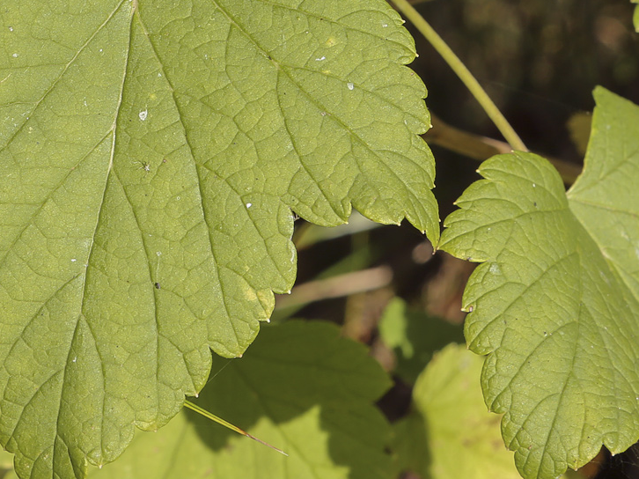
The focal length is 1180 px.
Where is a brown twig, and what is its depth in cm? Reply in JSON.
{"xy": [487, 147], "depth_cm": 15.1}
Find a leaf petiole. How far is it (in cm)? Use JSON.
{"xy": [452, 62], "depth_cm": 13.5}
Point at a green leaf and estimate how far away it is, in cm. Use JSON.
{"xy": [123, 131], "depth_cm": 11.5}
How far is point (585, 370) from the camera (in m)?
0.119
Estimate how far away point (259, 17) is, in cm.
11.6
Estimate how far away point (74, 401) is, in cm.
10.8
